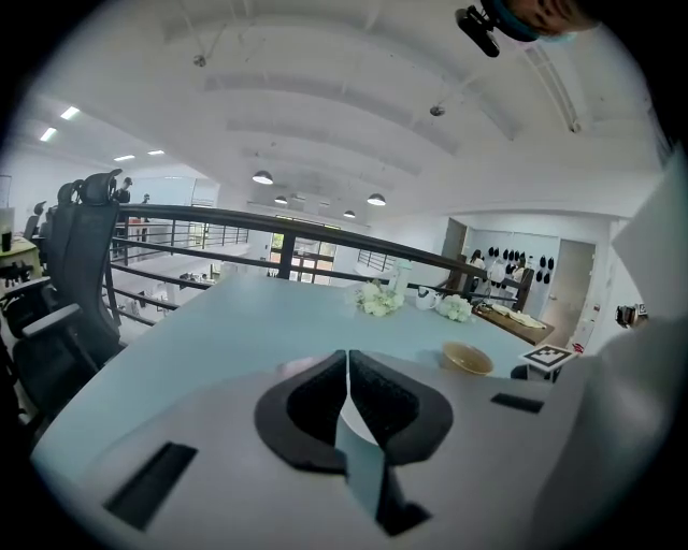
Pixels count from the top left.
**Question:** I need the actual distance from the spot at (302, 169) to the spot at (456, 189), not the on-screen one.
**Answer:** approx. 15 ft

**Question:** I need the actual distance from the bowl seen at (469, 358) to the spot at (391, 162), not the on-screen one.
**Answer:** approx. 16 ft

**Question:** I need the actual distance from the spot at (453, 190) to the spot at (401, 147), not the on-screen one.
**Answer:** approx. 5 ft

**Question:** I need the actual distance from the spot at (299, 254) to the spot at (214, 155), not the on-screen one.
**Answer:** approx. 16 ft

